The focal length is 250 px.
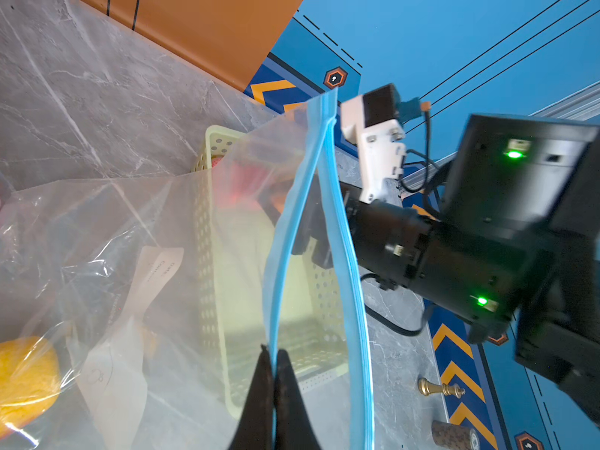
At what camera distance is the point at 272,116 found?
1.687ft

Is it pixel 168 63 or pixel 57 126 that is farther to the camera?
pixel 168 63

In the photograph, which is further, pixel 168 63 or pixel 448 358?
pixel 448 358

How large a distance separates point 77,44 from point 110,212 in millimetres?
221

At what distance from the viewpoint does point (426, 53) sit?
0.478 m

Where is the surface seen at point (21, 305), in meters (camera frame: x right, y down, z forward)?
(-0.252, 0.068, 0.205)

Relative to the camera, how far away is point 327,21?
1.338 feet

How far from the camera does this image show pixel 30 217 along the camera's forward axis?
0.223 m

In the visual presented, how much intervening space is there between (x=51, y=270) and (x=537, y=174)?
1.239 feet

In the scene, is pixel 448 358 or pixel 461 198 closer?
pixel 461 198

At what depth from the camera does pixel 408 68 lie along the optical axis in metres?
0.501

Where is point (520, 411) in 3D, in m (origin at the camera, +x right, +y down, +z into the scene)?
(0.454, 0.364, 0.580)

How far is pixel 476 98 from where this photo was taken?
58.3cm

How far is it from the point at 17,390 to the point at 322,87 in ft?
1.892

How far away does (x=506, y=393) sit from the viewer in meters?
0.601

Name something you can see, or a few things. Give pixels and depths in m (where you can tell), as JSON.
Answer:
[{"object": "white paper label", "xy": [153, 272]}, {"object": "zip-top bag", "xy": [98, 234], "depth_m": 0.258}]

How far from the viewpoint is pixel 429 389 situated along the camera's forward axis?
1.793 ft

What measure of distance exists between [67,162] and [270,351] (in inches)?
12.53
